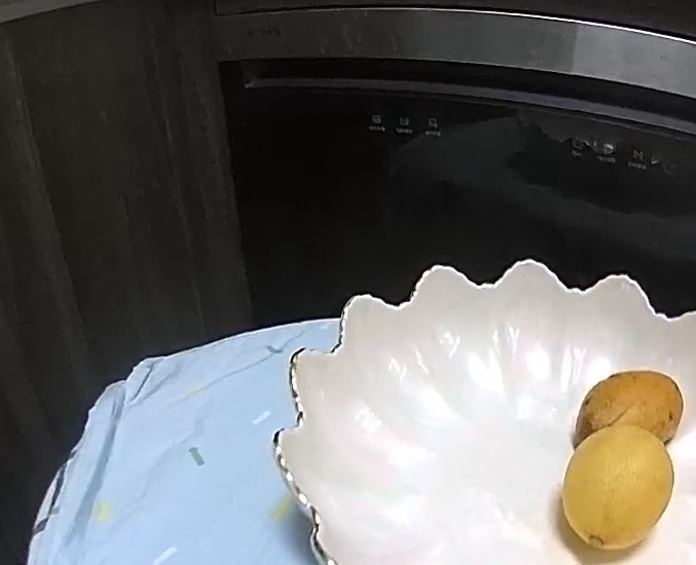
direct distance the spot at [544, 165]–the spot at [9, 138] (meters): 0.458
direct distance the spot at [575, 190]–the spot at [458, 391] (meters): 0.280
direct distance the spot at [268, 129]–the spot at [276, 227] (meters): 0.115
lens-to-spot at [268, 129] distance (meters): 0.652
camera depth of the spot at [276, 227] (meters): 0.707
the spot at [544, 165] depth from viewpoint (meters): 0.555
